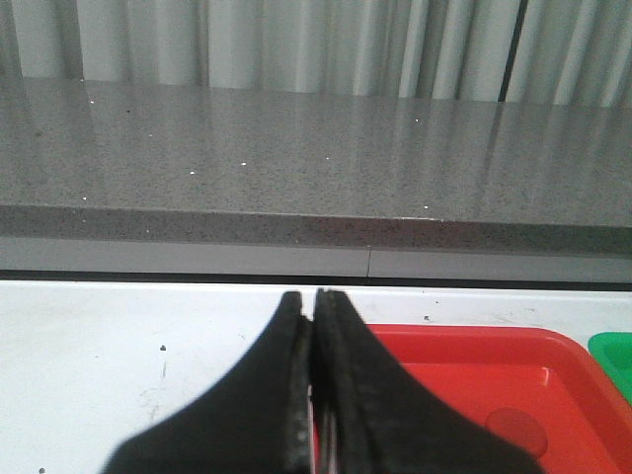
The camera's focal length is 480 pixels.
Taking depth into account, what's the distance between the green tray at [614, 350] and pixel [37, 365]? 55.3 cm or so.
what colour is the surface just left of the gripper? it's white.
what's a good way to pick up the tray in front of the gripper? grip it by its raised rim
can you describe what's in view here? a red tray sits on a white surface, with part of a green object at the right edge. a dark blurry gripper sticks up from the bottom of the view. behind them is a grey speckled countertop, with pale vertical panels at the back.
